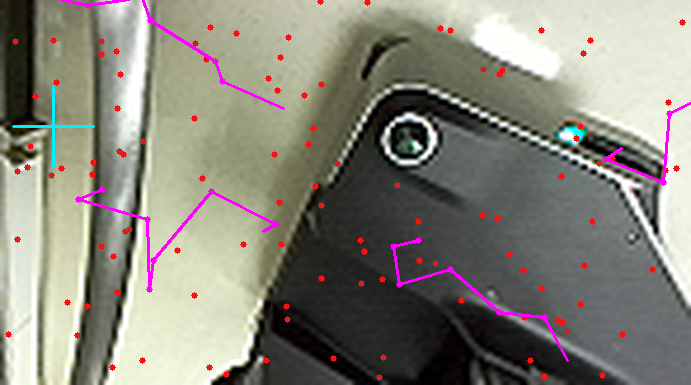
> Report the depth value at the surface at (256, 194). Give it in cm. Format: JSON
{"result_cm": 84.0}
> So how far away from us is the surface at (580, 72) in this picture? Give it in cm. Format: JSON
{"result_cm": 64.1}
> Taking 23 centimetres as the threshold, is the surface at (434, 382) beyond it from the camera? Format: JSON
{"result": true}
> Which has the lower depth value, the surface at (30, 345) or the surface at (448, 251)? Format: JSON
{"result": "surface at (448, 251)"}
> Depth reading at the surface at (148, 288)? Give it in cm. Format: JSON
{"result_cm": 101.9}
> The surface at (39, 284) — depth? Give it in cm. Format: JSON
{"result_cm": 110.2}
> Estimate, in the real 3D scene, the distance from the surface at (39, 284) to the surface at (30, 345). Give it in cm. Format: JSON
{"result_cm": 17.8}
